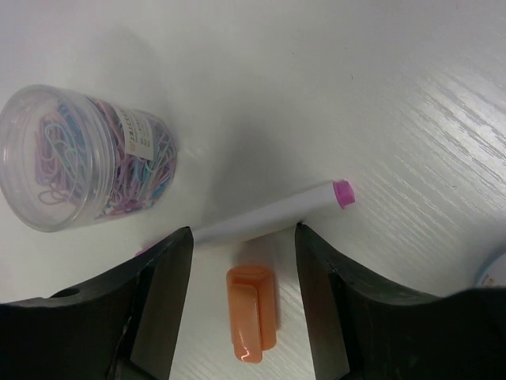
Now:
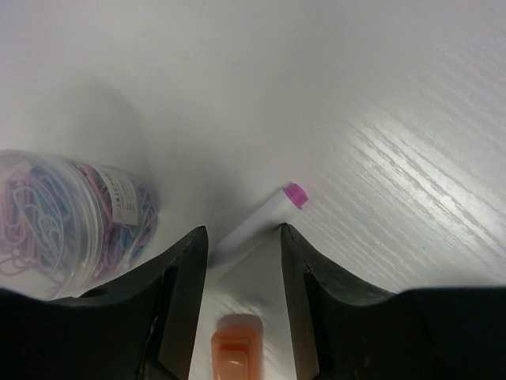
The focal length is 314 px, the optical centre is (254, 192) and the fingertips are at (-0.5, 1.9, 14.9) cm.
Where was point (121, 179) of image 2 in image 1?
[137, 116]
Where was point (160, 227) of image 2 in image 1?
[181, 168]
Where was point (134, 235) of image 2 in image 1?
[150, 170]
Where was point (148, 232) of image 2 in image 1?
[167, 170]
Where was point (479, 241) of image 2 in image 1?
out of view
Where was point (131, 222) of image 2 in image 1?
[146, 156]
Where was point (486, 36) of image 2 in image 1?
out of view
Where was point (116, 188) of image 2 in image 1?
[130, 123]
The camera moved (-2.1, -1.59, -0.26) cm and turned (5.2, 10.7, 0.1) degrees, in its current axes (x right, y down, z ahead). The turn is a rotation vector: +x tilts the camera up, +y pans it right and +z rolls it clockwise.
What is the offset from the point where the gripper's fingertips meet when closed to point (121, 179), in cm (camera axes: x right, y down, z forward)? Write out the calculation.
Same point in image 1: (137, 116)
Lens distortion: small
Corrected for the turn = (137, 116) rotated by (-5.2, -10.7, -0.1) degrees = (67, 140)
Shift in x = 67 − 121 = -54 px
Pixels from centre = 67 − 254 = -187 px
Depth = (focal length × move right − pixels from centre × move ahead) ÷ shift = (314 × (-2.1) − (-187) × (-0.26)) ÷ (-54) = (-659.4 − 48.62) ÷ (-54) = -708.02 ÷ (-54) = 13.1 cm
Right of the camera = (x − centre x) × depth ÷ focal length = (121 − 254) × 13.1 ÷ 314 = -5.5 cm
Down from the camera = (y − centre y) × depth ÷ focal length = (179 − 192) × 13.1 ÷ 314 = -0.5 cm
Offset = (right, down, depth) − fingertips = (-5.5, -0.5, 13.1) − (-0.5, 1.9, 14.9) = (-5.0, -2.4, -1.8) cm
If I closed now, would that point be between the fingertips? no
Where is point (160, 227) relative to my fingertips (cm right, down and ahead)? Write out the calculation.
Same point in image 1: (181, 168)
Lens distortion: small
Corrected for the turn = (181, 168) rotated by (-5.2, -10.7, -0.1) degrees = (116, 196)
Shift in x = 116 − 160 = -44 px
Pixels from centre = 116 − 254 = -138 px
Depth = (focal length × move right − pixels from centre × move ahead) ÷ shift = (314 × (-2.1) − (-138) × (-0.26)) ÷ (-44) = (-659.4 − 35.88) ÷ (-44) = -695.28 ÷ (-44) = 15.8 cm
Right of the camera = (x − centre x) × depth ÷ focal length = (160 − 254) × 15.8 ÷ 314 = -4.7 cm
Down from the camera = (y − centre y) × depth ÷ focal length = (227 − 192) × 15.8 ÷ 314 = 1.8 cm
Offset = (right, down, depth) − fingertips = (-4.7, 1.8, 15.8) − (-0.5, 1.9, 14.9) = (-4.2, -0.1, 0.9) cm
If I closed now, would that point be between the fingertips? maybe
